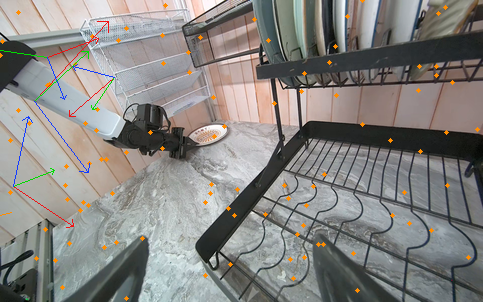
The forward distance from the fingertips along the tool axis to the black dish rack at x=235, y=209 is 14.9 centimeters.
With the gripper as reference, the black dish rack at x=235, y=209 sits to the right.
